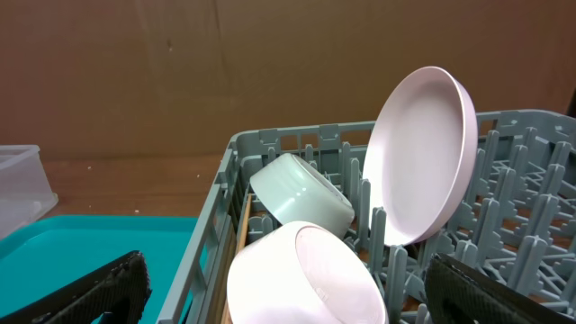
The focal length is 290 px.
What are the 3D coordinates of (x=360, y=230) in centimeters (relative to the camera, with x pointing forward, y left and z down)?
(33.8, -8.7, 8.1)

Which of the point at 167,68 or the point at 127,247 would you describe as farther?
the point at 167,68

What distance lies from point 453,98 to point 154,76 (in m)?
0.527

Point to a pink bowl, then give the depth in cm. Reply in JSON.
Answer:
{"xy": [306, 275], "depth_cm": 17.6}

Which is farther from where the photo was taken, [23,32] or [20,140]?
[20,140]

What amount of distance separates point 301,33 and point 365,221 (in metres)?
0.359

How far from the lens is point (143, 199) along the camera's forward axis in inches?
19.37

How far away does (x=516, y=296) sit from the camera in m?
0.065

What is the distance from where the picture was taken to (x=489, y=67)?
526 millimetres

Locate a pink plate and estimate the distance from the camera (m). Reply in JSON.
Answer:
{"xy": [423, 154], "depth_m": 0.303}

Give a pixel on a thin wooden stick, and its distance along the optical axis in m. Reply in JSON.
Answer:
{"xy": [240, 235], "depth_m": 0.358}

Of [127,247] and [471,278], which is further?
[127,247]

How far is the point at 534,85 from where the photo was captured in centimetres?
53.4

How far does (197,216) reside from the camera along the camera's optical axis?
436 mm

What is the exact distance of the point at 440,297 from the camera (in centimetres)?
8.7

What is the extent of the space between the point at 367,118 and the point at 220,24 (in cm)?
32.8

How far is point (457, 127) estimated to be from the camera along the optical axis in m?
0.255

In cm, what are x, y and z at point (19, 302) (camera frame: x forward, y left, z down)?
(31.4, 28.8, 15.4)

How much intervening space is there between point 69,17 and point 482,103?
2.601 ft

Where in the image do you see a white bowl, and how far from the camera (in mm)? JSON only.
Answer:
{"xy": [301, 194], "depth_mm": 264}

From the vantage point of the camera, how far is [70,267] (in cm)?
35.5
